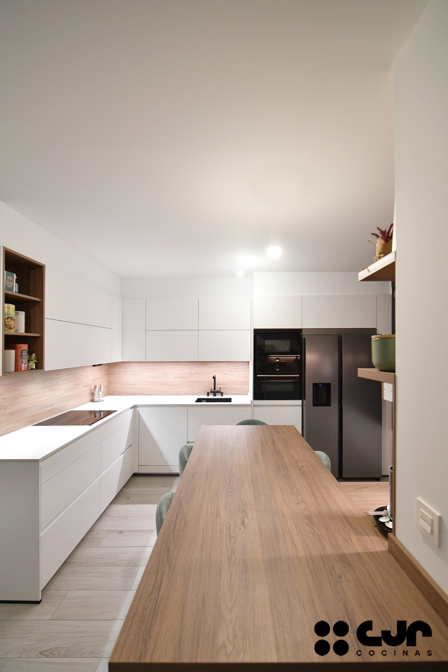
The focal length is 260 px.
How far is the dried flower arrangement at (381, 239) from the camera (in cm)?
123.0
